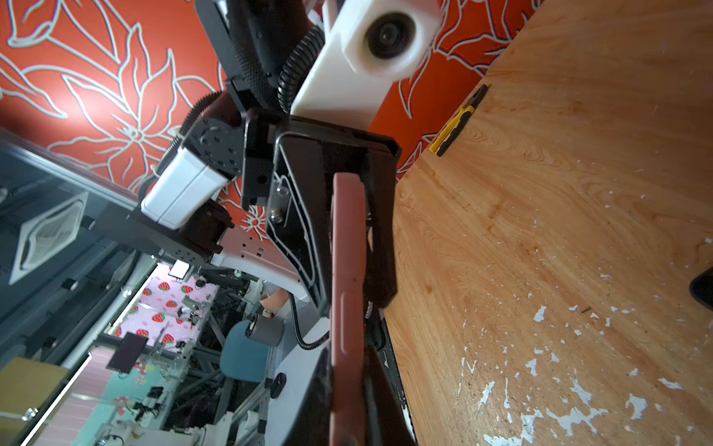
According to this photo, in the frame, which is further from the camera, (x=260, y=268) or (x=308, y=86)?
(x=260, y=268)

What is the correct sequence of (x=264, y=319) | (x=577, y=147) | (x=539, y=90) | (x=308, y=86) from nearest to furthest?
(x=308, y=86), (x=577, y=147), (x=539, y=90), (x=264, y=319)

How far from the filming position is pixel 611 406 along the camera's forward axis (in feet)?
0.733

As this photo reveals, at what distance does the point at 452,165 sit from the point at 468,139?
0.218 feet

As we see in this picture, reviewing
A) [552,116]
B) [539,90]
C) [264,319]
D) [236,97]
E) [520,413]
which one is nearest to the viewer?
[236,97]

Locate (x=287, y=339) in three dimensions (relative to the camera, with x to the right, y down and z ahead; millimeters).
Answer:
(-208, 396, 853)

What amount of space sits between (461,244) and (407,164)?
0.374 metres

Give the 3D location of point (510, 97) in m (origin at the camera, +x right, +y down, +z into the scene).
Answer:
(0.331, -0.226, 0.510)

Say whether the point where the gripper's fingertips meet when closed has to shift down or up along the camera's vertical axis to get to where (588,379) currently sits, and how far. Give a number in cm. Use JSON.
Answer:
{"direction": "down", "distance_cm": 9.8}

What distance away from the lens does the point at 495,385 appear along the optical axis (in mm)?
301

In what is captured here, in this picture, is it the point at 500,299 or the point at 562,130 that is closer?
the point at 500,299

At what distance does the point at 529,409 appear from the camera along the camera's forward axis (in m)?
0.266

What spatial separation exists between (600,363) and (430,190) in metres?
0.395

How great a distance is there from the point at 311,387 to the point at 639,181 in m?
0.404

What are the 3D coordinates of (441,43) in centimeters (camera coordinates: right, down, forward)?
(23.1, -40.1, 62.1)

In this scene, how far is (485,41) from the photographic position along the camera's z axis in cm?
62.9

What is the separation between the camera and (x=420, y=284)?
1.558 ft

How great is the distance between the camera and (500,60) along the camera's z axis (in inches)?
23.29

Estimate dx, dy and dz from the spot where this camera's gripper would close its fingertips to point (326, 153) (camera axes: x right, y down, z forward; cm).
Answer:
(-1.1, -8.2, 4.4)

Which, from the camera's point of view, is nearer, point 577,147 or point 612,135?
point 612,135

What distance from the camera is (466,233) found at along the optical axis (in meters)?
0.443

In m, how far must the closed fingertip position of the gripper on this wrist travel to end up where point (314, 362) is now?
0.638

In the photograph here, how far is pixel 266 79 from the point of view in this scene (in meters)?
0.182

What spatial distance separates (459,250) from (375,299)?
0.365 metres

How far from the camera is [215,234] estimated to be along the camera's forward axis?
1.362 feet

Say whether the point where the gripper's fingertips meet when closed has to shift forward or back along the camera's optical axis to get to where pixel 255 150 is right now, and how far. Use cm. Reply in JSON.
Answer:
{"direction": "forward", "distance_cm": 4.8}

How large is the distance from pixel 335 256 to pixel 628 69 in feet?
1.673
